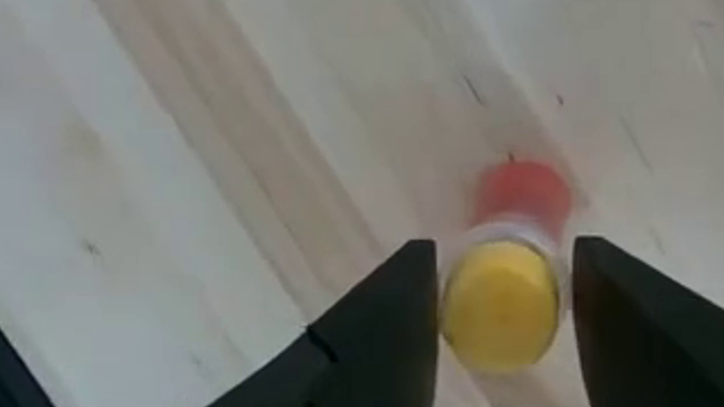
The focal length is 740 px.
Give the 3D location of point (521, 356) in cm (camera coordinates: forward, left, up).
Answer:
(9.6, -2.1, -2.0)

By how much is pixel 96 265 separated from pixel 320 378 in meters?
0.131

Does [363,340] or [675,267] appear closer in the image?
[363,340]

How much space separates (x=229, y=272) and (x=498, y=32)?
0.270ft

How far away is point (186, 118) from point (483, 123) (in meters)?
0.067

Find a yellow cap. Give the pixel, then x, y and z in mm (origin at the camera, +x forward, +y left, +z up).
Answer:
[501, 299], at (94, -18, -12)

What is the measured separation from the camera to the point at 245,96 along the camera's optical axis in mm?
166

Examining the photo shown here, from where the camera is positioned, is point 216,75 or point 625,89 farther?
point 216,75

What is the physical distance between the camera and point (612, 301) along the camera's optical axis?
87 millimetres

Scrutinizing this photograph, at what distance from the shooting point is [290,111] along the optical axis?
0.164 m

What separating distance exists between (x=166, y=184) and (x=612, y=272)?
11.5 centimetres

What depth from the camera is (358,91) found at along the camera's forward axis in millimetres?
159

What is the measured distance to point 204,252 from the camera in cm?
17.7

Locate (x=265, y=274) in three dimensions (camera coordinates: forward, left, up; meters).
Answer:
(0.175, 0.021, -0.016)

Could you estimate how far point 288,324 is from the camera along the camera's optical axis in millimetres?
176

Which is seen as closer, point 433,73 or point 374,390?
point 374,390

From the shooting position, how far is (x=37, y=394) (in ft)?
0.651

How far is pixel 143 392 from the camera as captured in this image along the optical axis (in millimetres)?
190
